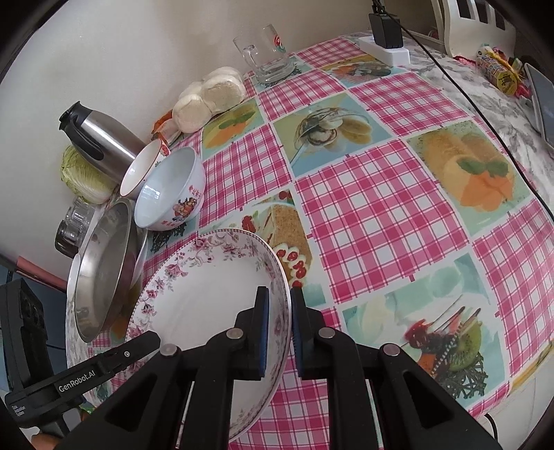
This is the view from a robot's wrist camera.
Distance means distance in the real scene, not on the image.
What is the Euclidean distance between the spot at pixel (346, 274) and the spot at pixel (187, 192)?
16.8 cm.
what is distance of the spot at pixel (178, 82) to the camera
41.5 cm.
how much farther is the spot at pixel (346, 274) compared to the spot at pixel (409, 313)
3.1 cm.
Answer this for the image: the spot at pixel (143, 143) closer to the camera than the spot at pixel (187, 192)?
No.
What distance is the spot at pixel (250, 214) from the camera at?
21.5 cm.
